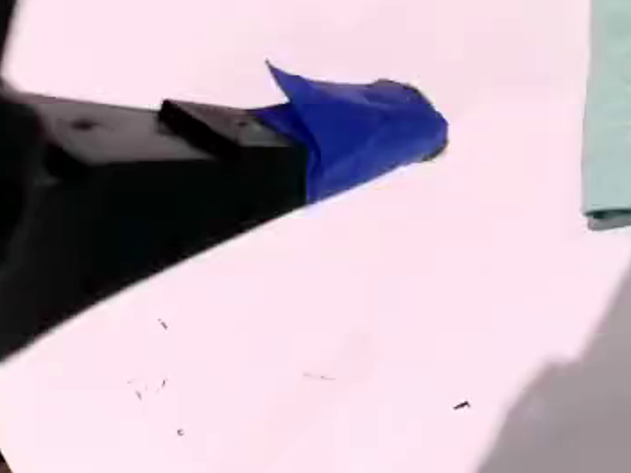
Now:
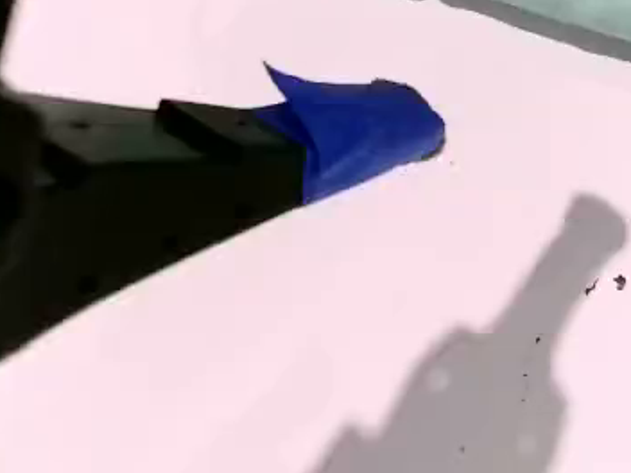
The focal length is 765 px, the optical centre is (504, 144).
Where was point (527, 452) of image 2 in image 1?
out of view
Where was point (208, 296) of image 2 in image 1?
out of view
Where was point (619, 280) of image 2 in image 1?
out of view
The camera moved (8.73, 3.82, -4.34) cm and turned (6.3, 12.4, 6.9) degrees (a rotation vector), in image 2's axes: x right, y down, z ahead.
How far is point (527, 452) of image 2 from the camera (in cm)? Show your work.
Same point in image 1: out of view, so can't triangulate
Depth by eye ≈ 16.4 cm
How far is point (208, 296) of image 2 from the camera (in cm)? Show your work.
Same point in image 1: out of view, so can't triangulate
Depth by eye ≈ 20.7 cm
